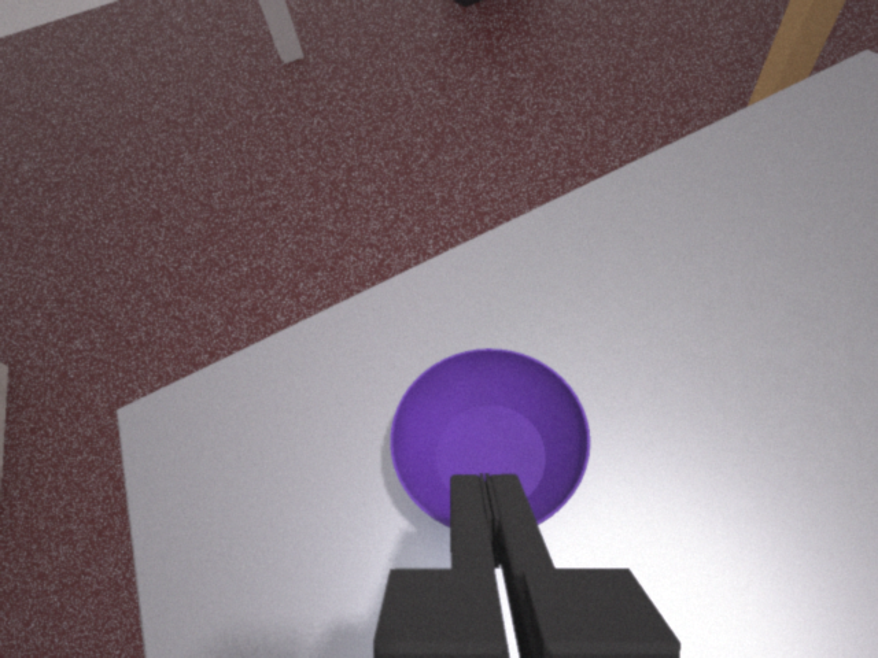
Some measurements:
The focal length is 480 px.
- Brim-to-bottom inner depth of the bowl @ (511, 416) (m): 0.030 meters
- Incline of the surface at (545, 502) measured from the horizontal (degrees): 54 degrees
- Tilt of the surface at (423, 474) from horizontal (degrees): 51 degrees
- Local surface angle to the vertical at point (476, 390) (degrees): 41 degrees
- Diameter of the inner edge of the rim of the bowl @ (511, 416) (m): 0.093 meters
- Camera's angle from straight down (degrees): 37 degrees
